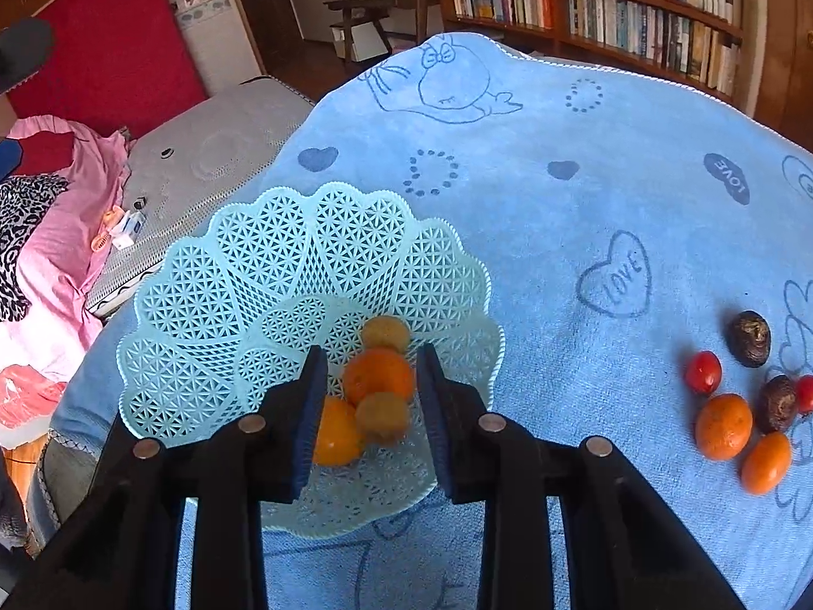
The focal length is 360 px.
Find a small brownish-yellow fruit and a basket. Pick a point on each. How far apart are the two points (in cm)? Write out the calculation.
Small brownish-yellow fruit: pixel (382, 417), depth ≈ 15.8 cm
Basket: pixel (288, 271), depth ≈ 25.4 cm
Offset across the image ≈ 9.2 cm
Depth offset = 25.4 − 15.8 = 9.6 cm
Straight-line distance = √(offset across the image² + depth offset²) = √(9.2² + 9.6²) = 13.3 cm
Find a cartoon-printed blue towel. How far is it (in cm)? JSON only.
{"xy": [626, 211], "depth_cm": 23.9}
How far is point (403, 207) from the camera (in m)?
0.231
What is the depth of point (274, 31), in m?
4.442
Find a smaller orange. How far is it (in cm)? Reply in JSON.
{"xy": [340, 443], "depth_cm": 15.6}
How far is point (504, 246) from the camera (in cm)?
25.1
